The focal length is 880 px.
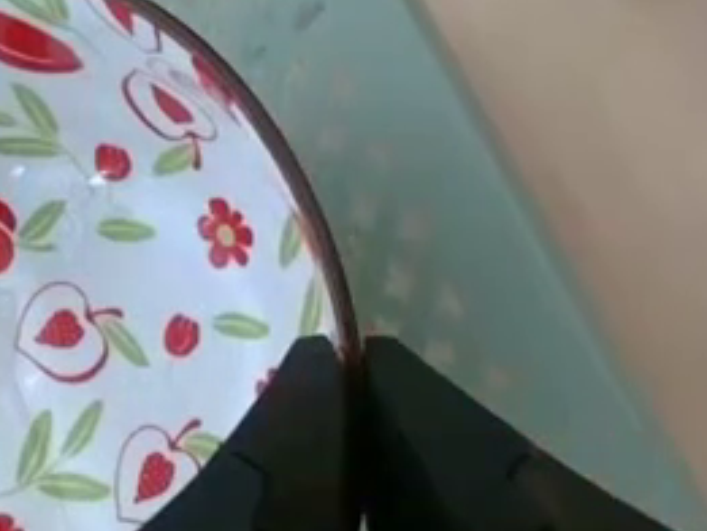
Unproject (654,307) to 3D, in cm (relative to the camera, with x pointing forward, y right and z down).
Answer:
(28.9, 9.5, 1.3)

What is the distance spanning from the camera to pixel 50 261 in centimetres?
14.7

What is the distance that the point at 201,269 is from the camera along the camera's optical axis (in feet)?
0.445

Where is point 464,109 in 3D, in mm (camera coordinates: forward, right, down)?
(160, 20, -28)

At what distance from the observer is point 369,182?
166mm

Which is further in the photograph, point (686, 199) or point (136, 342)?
point (686, 199)

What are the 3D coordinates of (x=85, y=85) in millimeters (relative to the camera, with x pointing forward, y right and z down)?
(132, -42, -28)

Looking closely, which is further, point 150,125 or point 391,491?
point 150,125

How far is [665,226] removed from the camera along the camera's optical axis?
28.8 centimetres

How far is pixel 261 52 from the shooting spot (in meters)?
0.179

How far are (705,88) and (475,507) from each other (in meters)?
0.252

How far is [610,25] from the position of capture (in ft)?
0.978

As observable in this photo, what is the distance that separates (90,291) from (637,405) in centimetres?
9.3

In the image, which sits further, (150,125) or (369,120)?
(369,120)

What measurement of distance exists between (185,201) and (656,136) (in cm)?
20.1

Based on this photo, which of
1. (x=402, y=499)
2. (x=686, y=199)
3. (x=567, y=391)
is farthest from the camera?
(x=686, y=199)

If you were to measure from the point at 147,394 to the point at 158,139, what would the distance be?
4.1 centimetres

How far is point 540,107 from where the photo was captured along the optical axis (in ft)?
1.011

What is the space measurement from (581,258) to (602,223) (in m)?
0.014

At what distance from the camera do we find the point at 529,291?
0.152 metres

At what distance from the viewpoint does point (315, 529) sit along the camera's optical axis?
6.3cm

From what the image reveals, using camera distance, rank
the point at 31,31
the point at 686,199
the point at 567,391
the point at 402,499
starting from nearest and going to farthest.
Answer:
the point at 402,499, the point at 31,31, the point at 567,391, the point at 686,199

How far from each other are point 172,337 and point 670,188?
0.200 meters
